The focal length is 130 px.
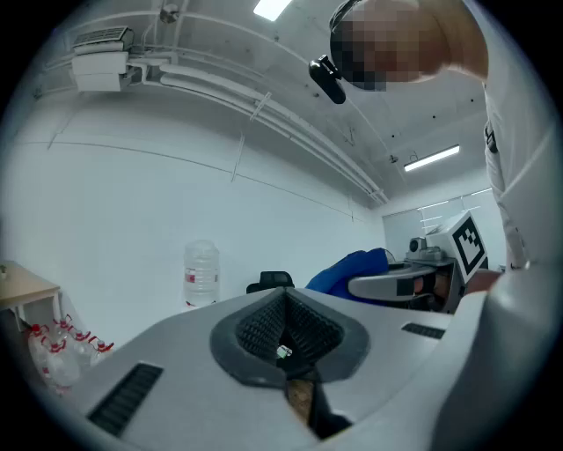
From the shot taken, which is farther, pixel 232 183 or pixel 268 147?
pixel 268 147

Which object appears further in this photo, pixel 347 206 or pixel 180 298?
pixel 347 206

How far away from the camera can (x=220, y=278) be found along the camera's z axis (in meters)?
1.059

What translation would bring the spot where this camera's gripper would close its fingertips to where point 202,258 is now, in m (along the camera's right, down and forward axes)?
(-0.543, 0.183, 0.693)

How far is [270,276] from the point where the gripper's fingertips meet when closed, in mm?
1176

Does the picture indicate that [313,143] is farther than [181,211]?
Yes

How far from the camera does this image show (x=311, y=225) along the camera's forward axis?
1844 millimetres

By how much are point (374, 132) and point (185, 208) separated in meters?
3.509

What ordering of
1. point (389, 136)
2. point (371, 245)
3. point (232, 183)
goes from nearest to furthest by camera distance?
point (232, 183) → point (389, 136) → point (371, 245)

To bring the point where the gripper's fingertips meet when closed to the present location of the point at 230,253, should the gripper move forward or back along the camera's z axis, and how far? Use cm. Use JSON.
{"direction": "forward", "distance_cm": 105.2}

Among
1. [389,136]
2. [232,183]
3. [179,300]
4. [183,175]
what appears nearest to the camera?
[179,300]

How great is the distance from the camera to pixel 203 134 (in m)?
1.201

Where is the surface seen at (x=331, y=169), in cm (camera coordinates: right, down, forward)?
(101.9, -112.0, 254.3)

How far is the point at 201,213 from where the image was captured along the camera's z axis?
3.555ft

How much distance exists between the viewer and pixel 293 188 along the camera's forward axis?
1784 millimetres

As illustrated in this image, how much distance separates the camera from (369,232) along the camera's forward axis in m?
3.084

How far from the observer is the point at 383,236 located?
316.0 cm

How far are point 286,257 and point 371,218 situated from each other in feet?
10.515

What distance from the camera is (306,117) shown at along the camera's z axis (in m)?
1.948

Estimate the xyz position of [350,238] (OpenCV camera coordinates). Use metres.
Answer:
(1.348, 0.289, 2.430)

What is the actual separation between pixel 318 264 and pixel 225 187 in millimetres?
1531

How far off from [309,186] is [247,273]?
1.519m

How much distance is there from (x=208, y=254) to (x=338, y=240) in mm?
1983

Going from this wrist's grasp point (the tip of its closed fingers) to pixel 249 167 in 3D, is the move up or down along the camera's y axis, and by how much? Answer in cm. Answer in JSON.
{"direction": "up", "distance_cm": 70.5}

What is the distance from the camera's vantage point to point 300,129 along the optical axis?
4.574 ft

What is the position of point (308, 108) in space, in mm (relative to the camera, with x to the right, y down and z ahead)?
(447, -1951, 1815)

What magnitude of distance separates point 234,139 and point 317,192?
1.430m
